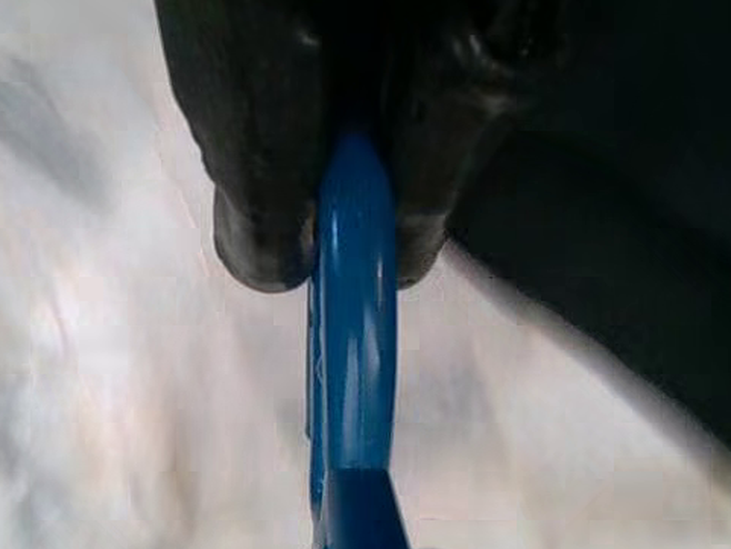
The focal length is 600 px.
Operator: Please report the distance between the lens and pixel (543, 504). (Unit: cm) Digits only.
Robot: 73.9
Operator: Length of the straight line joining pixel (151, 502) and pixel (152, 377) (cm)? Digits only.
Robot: 15.1
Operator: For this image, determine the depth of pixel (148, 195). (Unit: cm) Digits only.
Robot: 66.2
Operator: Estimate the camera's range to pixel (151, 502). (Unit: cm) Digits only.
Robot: 67.7
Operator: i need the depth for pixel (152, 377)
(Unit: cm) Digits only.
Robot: 67.3
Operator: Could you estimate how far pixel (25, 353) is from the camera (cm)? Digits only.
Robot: 65.0
